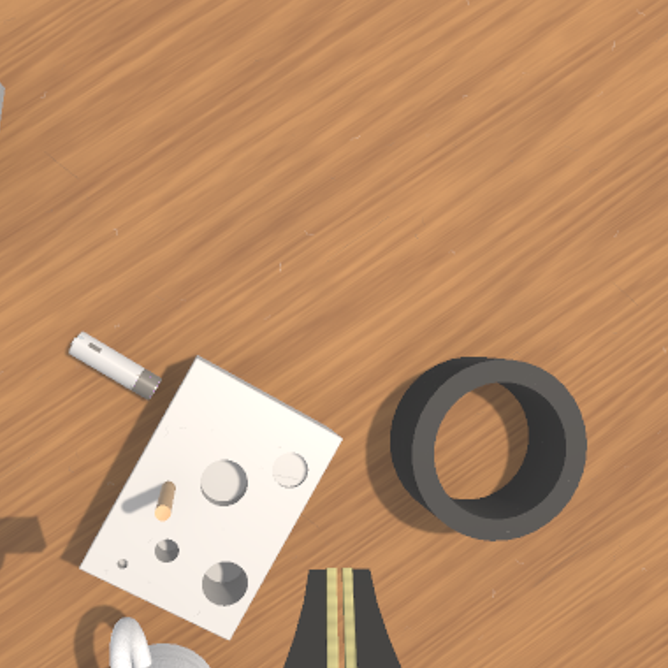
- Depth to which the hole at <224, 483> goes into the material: 0.011 meters
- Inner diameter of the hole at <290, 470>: 0.019 meters
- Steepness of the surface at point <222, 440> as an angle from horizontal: 0°
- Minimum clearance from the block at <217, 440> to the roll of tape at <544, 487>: 0.038 meters
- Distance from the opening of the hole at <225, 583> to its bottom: 0.037 meters
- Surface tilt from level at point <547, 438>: 90°
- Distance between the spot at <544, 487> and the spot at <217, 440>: 0.187 meters
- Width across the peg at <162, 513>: 0.007 meters
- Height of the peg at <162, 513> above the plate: 0.053 meters
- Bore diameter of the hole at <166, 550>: 0.012 meters
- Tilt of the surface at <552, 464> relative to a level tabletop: 90°
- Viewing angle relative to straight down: 10°
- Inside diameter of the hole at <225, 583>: 0.024 meters
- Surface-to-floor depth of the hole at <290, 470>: 0.004 meters
